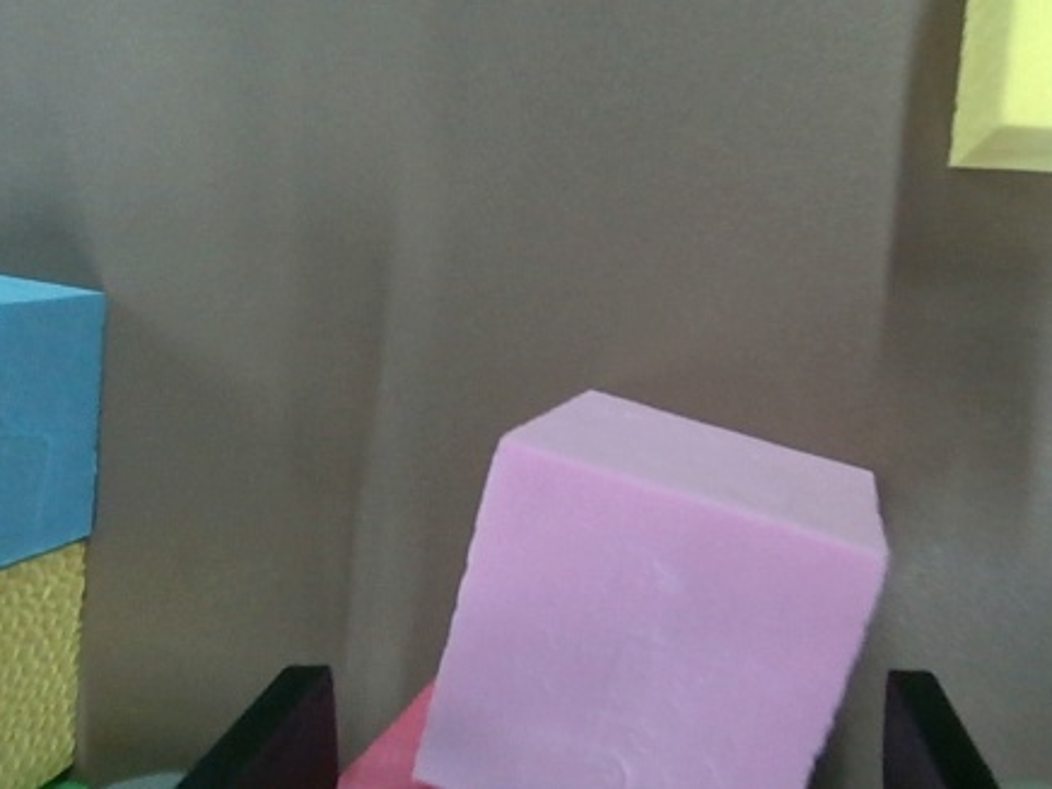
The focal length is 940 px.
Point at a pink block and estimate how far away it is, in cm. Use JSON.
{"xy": [674, 575], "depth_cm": 13.7}
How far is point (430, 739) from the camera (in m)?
0.147
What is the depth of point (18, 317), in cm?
19.5
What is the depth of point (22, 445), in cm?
20.2
